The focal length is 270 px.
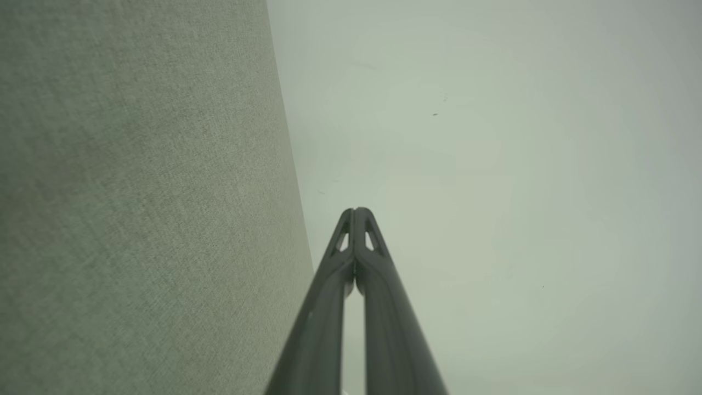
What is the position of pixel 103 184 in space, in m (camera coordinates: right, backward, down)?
(-0.130, -0.134, -0.013)

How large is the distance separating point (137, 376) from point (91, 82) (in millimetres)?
168

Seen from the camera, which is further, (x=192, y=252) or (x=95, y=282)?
(x=192, y=252)

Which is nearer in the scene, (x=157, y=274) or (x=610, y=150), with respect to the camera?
(x=157, y=274)

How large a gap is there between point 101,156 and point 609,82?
2.056 ft

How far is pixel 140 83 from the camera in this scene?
15.5 cm

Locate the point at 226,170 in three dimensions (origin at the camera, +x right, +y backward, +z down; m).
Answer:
(-0.119, -0.250, -0.037)

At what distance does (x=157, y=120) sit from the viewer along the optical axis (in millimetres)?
168

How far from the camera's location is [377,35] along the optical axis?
16.61 inches

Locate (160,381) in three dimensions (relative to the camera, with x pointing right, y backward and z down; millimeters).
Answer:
(-128, -170, 115)

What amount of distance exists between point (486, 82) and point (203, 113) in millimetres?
426

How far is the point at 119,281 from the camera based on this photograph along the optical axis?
14.3 cm

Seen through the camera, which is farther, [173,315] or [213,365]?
[213,365]

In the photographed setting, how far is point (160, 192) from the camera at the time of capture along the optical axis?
171 millimetres

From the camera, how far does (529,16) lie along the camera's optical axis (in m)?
0.38

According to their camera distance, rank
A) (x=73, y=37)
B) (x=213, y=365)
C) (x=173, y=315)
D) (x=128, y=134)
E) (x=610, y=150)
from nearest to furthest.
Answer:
(x=73, y=37) < (x=128, y=134) < (x=173, y=315) < (x=213, y=365) < (x=610, y=150)

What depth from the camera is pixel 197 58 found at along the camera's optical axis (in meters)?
0.21

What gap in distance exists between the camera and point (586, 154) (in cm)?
45.6

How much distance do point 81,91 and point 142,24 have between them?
6.6 centimetres

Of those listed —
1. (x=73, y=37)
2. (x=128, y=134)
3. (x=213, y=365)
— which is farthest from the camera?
(x=213, y=365)

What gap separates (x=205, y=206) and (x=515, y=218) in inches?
21.65

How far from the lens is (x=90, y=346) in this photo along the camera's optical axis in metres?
0.13

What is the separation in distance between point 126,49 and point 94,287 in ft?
0.44
